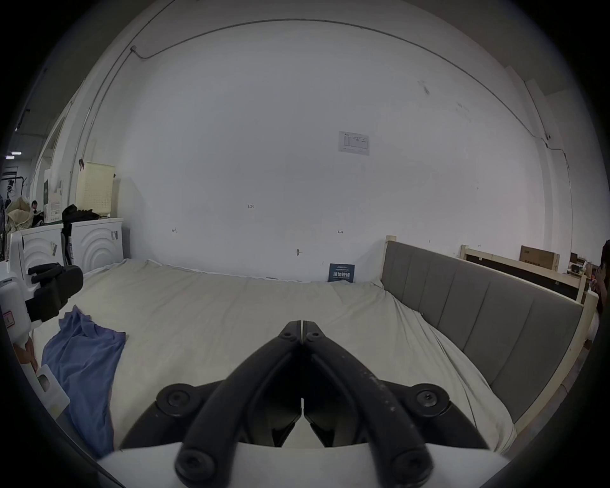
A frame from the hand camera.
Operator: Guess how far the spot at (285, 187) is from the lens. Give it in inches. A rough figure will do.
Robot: 45 inches
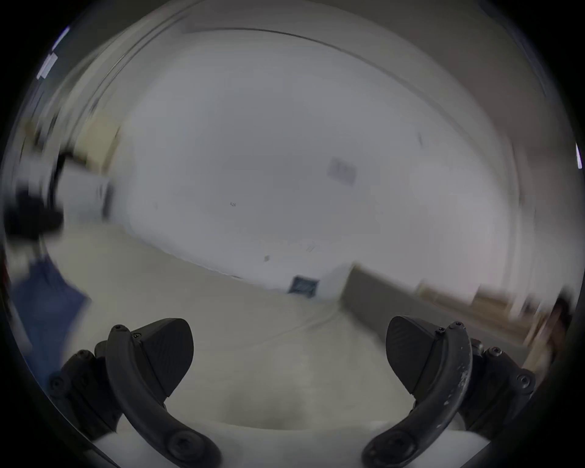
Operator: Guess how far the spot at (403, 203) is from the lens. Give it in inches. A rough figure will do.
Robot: 51 inches
